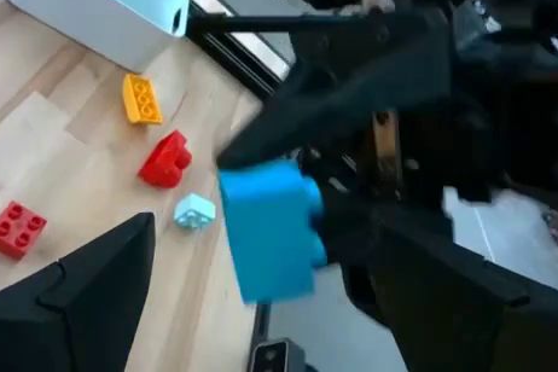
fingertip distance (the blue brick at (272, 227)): 1.2 centimeters
